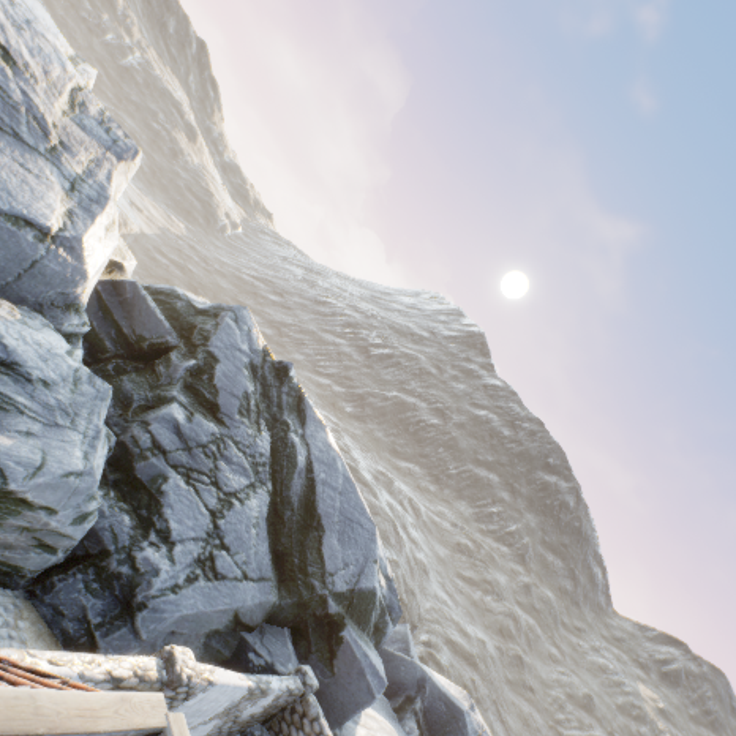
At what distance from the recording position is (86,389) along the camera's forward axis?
1195 cm

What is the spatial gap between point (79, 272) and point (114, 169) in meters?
4.79

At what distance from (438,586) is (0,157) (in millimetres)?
49591

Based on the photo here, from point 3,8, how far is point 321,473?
15.9 m

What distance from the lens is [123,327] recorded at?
17.0m

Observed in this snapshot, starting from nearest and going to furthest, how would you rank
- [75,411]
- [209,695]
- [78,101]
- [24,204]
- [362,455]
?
[209,695] < [75,411] < [24,204] < [78,101] < [362,455]

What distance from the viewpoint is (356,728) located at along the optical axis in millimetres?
15607

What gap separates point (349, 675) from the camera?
49.0 ft

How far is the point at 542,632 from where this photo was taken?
65756 mm

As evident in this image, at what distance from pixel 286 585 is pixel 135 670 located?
27.5 ft

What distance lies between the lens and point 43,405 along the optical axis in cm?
1049

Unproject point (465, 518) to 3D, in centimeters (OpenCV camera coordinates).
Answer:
(1523, 2384, 7651)

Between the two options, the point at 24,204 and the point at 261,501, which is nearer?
the point at 24,204

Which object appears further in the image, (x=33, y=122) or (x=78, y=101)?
(x=78, y=101)

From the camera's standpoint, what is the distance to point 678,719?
2893 inches

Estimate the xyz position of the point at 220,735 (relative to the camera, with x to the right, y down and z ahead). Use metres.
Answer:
(-3.55, 8.88, 11.42)

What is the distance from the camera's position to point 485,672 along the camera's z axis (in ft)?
142

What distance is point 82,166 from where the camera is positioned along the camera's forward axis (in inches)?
589

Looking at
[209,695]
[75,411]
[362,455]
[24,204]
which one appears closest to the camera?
[209,695]

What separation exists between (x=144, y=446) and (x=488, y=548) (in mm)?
68928

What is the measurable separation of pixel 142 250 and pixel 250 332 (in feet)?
216

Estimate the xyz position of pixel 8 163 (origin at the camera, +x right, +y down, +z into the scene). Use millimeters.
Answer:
(-8314, -4645, 12460)

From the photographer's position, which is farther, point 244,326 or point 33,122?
point 244,326
